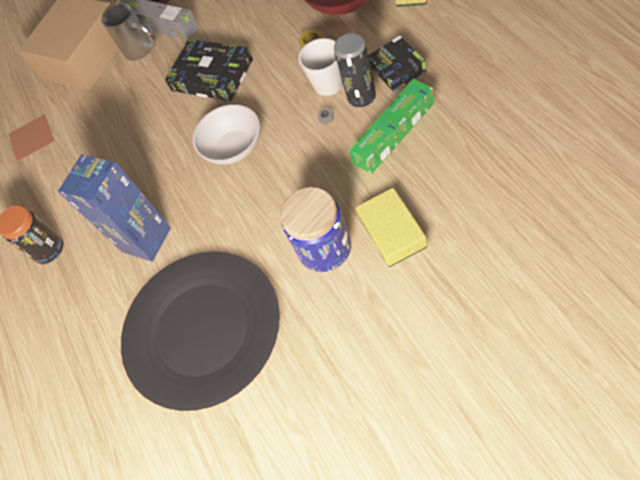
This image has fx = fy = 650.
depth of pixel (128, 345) 1026 mm.
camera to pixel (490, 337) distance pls 922 mm.
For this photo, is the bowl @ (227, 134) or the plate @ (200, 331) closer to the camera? The plate.
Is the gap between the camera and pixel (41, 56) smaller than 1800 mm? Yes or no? Yes.
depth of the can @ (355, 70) 1079 mm.
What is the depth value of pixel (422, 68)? 1160 mm.
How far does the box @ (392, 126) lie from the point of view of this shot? 1080 mm.
